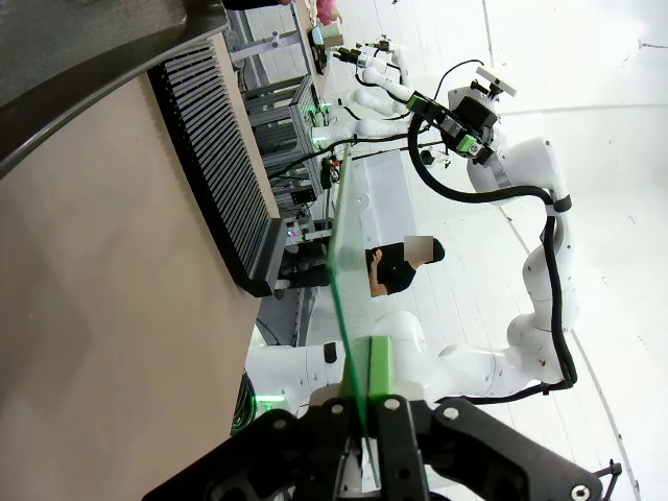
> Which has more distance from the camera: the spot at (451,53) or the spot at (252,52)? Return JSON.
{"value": "spot at (451,53)"}
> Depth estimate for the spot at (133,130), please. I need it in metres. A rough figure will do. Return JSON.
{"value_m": 0.3}
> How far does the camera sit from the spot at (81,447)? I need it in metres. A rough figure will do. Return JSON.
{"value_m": 0.2}
